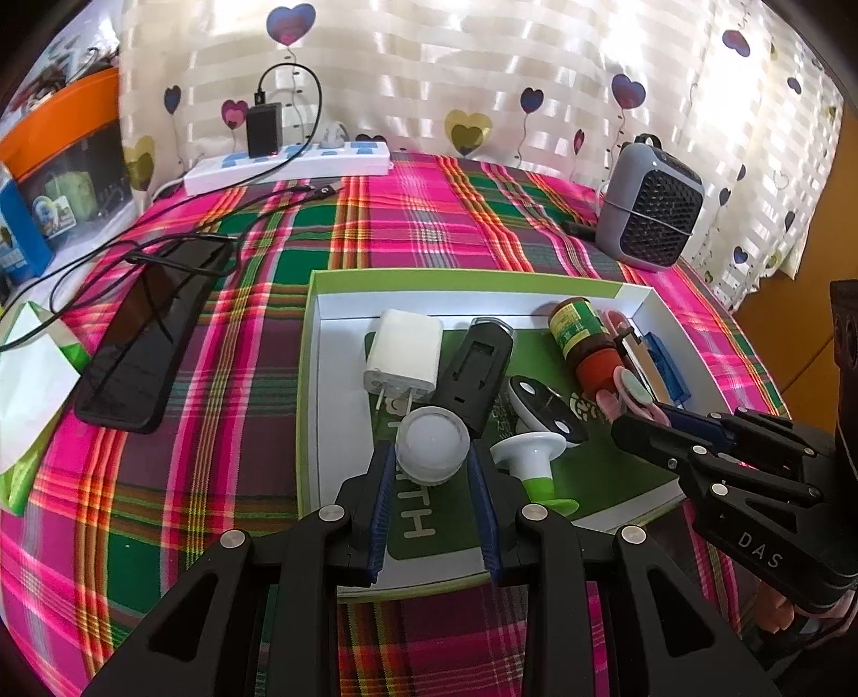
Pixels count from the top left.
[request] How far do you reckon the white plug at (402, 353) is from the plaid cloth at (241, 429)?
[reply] My estimate is 8.4 cm.
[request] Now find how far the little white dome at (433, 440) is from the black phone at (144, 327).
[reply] Just about 18.8 cm.
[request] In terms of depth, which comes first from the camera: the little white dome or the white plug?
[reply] The little white dome is closer to the camera.
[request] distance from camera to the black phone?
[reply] About 14.8 cm from the camera.
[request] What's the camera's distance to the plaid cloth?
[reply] 13.4 cm from the camera.
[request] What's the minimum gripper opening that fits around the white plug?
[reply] My estimate is 3.2 cm.
